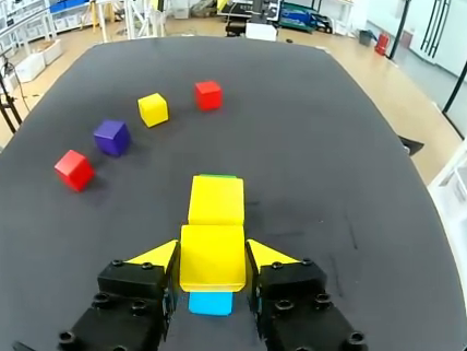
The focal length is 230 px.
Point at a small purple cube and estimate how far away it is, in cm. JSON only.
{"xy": [112, 139], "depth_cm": 24.3}
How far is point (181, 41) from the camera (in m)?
0.527
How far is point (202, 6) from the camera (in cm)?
332.5
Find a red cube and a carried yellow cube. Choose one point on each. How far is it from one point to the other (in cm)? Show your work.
Red cube: pixel (74, 167), depth ≈ 21.0 cm
Carried yellow cube: pixel (217, 199), depth ≈ 12.8 cm
Difference in the image plane ≈ 15.4 cm
Depth difference = 21.0 − 12.8 = 8.2 cm
Distance = √(difference in the image plane² + depth difference²) = √(15.4² + 8.2²) = 17.4 cm
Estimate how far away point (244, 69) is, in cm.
42.6
